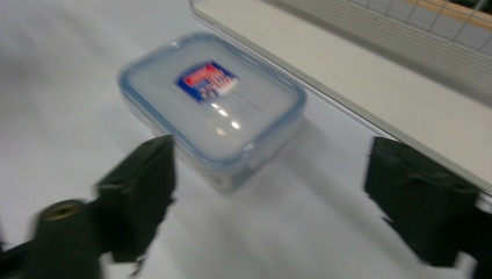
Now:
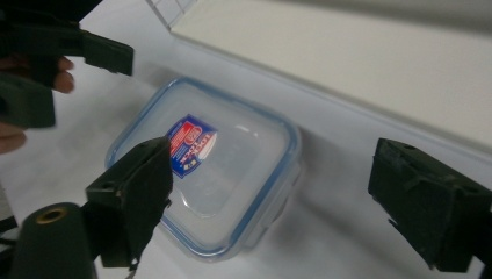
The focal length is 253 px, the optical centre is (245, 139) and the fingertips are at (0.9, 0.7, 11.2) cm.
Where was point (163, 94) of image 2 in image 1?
[185, 41]
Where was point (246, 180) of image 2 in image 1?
[256, 117]
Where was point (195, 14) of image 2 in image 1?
[219, 1]
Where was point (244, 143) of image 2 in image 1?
[259, 92]
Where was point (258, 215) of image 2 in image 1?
[259, 147]
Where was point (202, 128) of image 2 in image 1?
[223, 72]
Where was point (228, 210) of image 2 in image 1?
[237, 135]
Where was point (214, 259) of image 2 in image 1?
[217, 168]
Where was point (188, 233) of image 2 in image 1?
[198, 144]
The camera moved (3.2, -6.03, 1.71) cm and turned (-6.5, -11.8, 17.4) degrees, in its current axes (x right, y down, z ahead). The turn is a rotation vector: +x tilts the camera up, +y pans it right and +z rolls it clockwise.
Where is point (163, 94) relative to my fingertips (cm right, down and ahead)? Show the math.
In image 1: (185, 41)
Lens distortion: small
With the camera's turn undone = (185, 41) rotated by (6.5, 11.8, -17.4) degrees = (205, 27)
Disparity in y = 27 - 94 = -67 px
Pixels from centre = 27 - 139 = -112 px
Depth = (focal length * move down - pixels from centre * move ahead) / disparity = (253 * (-6.03) - (-112) * 1.71) / (-67) = (-1525.59 - (-191.52)) / (-67) = -1334.07 / (-67) = 19.9 cm
Right of the camera = (x - centre x) * depth / focal length = (163 - 245) * 19.9 / 253 = -6.4 cm
Down from the camera = (y - centre y) * depth / focal length = (94 - 139) * 19.9 / 253 = -3.5 cm
From the fingertips = (right, down, depth) - fingertips = (-6.4, -3.5, 19.9) - (0.9, 0.7, 11.2) = (-7.3, -4.2, 8.7) cm
Between the fingers? no
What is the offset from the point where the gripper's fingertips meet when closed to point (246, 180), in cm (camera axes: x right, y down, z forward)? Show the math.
In image 1: (256, 117)
Lens distortion: small
With the camera's turn undone = (256, 117) rotated by (6.5, 11.8, -17.4) degrees = (297, 76)
Disparity in y = 76 - 180 = -104 px
Pixels from centre = 76 - 139 = -63 px
Depth = (focal length * move down - pixels from centre * move ahead) / disparity = (253 * (-6.03) - (-63) * 1.71) / (-104) = (-1525.59 - (-107.73)) / (-104) = -1417.86 / (-104) = 13.6 cm
Right of the camera = (x - centre x) * depth / focal length = (246 - 245) * 13.6 / 253 = 0.1 cm
Down from the camera = (y - centre y) * depth / focal length = (180 - 139) * 13.6 / 253 = 2.2 cm
From the fingertips = (right, down, depth) - fingertips = (0.1, 2.2, 13.6) - (0.9, 0.7, 11.2) = (-0.8, 1.5, 2.4) cm
Between the fingers? no
